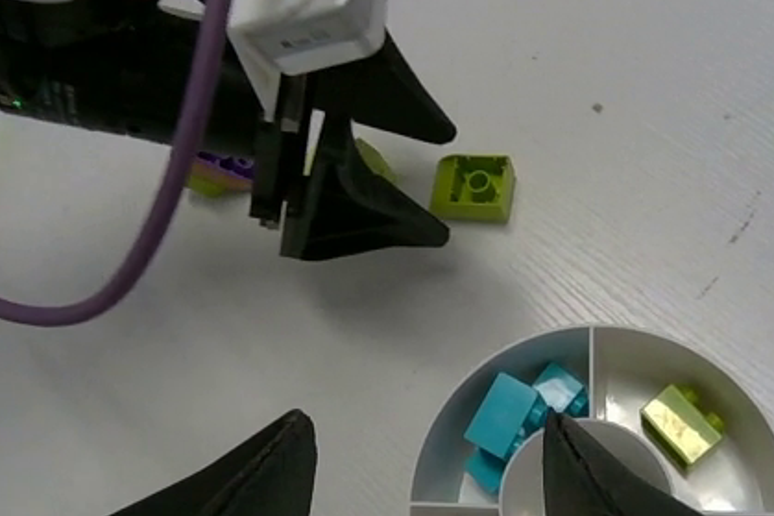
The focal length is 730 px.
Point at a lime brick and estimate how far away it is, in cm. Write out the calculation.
Location: (680, 420)
Edge pixels: (656, 398), (708, 450)
Apparent size = sqrt((708 - 656)**2 + (450 - 398)**2) = 74 px
Real size ~ 3.0 cm
Depth = focal length * real size / apparent size = 730 * 3.0 / 74 = 29.6 cm
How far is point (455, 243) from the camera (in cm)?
42.7
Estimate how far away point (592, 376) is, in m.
0.28
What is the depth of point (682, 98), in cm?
41.4
